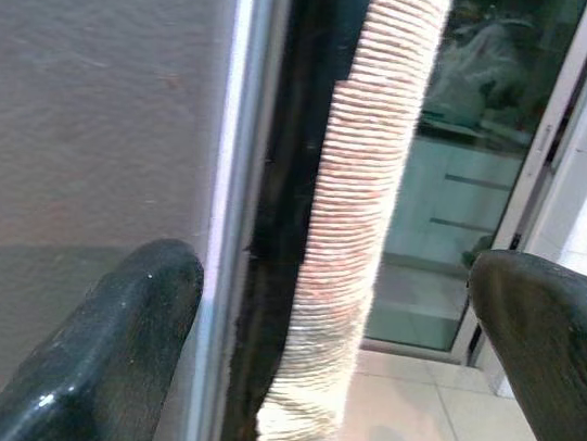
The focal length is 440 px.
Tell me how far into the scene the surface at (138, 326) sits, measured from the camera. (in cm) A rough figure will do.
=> About 7 centimeters
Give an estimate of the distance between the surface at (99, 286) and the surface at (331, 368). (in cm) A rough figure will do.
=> About 8 centimeters
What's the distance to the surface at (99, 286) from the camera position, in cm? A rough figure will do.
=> About 8 centimeters
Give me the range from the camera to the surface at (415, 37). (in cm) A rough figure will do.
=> About 9 centimeters
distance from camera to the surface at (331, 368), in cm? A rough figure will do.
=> About 13 centimeters
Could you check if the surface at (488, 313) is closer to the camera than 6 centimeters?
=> No
